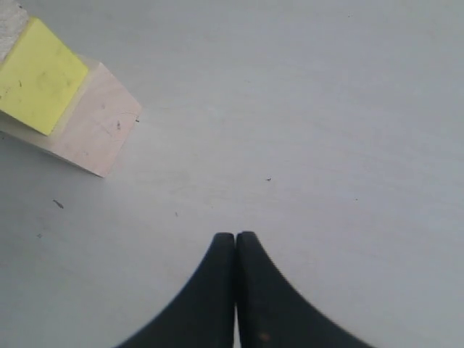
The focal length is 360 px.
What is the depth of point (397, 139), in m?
0.299
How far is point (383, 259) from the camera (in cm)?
27.3
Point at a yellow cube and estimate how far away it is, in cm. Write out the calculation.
Pixel: (42, 74)
Endpoints: (14, 117), (61, 41)
Apparent span = sqrt((61 - 14)^2 + (117 - 41)^2) = 89 px
True span ≈ 6.0 cm
Depth = focal length * true span / apparent span = 360 * 6.0 / 89 = 24.3 cm
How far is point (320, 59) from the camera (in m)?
0.335
